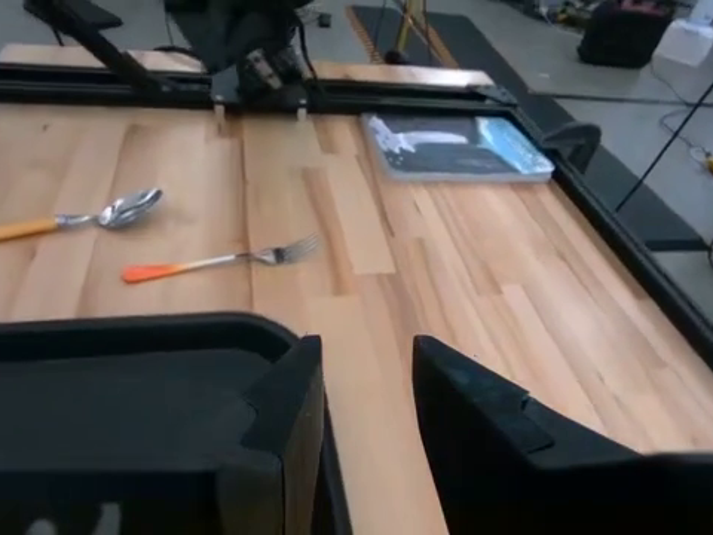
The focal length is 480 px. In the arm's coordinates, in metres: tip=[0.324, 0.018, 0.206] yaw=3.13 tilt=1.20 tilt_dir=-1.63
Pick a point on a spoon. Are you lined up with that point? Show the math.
Spoon: at (128, 208)
Spot straight below the gripper: below the picture
Offset right in the picture ≈ -0.180 m
Offset up in the picture ≈ 0.307 m
Picture right, in the arm's axes = (cos(yaw), sin(yaw)) = (cos(3.13), sin(3.13)) = (-1.000, 0.012)
Picture up, in the arm's axes = (-sin(yaw), cos(yaw)) = (-0.012, -1.000)
Move = offset right × picture right + offset up × picture up = -0.180 × (-1.000, 0.012) + 0.307 × (-0.012, -1.000) = (0.176, -0.309) m
Target = tip + move = (0.324, 0.018) + (0.176, -0.309) = (0.500, -0.291) m
Length of the move = √(0.176² + (-0.309)²) = 0.356 m
Lined up (within 0.02 m)? 0.356 ≥ 0.02, so no
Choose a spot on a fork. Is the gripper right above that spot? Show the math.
Fork: at (274, 254)
Spot straight below the gripper: below the picture
Offset right in the picture ≈ -0.038 m
Offset up in the picture ≈ 0.276 m
Picture right, in the arm's axes = (cos(yaw), sin(yaw)) = (cos(3.13), sin(3.13)) = (-1.000, 0.012)
Picture up, in the arm's axes = (-sin(yaw), cos(yaw)) = (-0.012, -1.000)
Move = offset right × picture right + offset up × picture up = -0.038 × (-1.000, 0.012) + 0.276 × (-0.012, -1.000) = (0.035, -0.276) m
Target = tip + move = (0.324, 0.018) + (0.035, -0.276) = (0.359, -0.258) m
Length of the move = √(0.035² + (-0.276)²) = 0.278 m
Lined up (within 0.02 m)? 0.278 ≥ 0.02, so no
